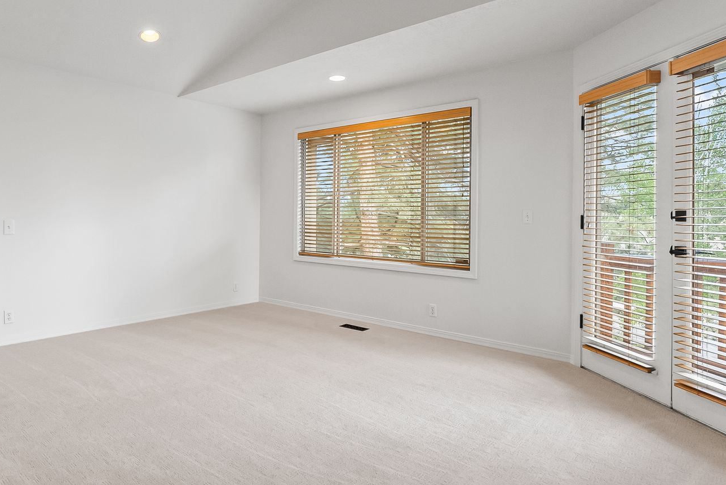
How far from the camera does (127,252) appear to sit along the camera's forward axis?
491 cm

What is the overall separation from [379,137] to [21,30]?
11.4 feet

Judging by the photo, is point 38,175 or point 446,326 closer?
point 38,175

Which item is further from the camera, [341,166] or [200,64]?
[341,166]

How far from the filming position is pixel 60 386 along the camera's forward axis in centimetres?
313

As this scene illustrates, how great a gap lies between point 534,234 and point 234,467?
3186mm

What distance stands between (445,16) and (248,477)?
9.74 feet

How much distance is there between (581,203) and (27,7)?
174 inches

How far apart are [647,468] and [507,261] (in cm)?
223

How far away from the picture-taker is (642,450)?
2.84 m

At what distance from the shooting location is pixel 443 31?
12.0 ft

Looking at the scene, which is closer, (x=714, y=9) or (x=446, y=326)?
(x=714, y=9)

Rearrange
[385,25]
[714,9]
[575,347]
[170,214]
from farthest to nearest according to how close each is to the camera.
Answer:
[170,214] > [575,347] > [385,25] > [714,9]

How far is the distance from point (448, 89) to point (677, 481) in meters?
3.50

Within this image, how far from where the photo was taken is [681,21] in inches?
128

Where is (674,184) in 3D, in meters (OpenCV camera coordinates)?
(1.81, -0.36, 3.35)

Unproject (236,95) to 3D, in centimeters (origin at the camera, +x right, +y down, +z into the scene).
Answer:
(-140, -161, 530)

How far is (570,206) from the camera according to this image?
14.3 feet

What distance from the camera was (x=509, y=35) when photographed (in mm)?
3818

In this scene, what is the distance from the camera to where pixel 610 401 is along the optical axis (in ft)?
11.5

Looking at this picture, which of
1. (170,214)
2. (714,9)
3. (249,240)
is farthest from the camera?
(249,240)

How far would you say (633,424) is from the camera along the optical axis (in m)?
3.18

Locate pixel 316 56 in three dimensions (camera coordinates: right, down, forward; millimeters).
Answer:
(-402, -1530, 4070)
